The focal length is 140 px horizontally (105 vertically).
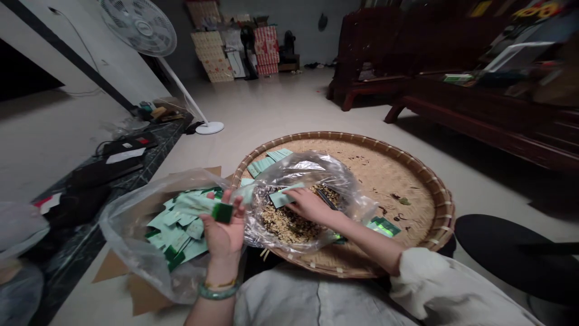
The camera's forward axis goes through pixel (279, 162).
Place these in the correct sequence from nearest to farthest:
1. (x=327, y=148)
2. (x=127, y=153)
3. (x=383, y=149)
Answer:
1. (x=383, y=149)
2. (x=327, y=148)
3. (x=127, y=153)

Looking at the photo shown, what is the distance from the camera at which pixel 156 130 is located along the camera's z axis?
1674 mm

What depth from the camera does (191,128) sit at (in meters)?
1.760

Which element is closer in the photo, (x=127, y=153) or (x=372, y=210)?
(x=372, y=210)

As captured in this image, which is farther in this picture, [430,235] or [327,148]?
[327,148]

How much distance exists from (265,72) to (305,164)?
4.885 meters

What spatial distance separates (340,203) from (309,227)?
0.415ft

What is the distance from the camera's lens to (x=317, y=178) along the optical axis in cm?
45.4

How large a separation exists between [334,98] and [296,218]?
2364mm

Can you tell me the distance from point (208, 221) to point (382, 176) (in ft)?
1.950

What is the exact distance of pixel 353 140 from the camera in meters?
0.675

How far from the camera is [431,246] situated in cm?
30.7

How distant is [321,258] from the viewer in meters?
0.350

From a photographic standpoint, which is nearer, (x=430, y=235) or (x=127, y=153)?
(x=430, y=235)

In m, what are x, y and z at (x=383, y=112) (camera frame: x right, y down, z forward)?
(1.274, -0.814, 1.722)

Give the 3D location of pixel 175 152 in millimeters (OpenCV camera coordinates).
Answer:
(-1118, -149, 1513)

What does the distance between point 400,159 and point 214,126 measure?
1.867 m

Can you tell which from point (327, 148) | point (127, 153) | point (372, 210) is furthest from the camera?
point (127, 153)

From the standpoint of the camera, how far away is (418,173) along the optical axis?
0.490 metres

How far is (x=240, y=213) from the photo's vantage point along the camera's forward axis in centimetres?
30.3

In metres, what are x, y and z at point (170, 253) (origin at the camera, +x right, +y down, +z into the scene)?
(-0.334, 0.369, 0.431)

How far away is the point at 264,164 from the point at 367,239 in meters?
0.446

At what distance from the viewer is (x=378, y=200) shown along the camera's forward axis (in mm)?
461
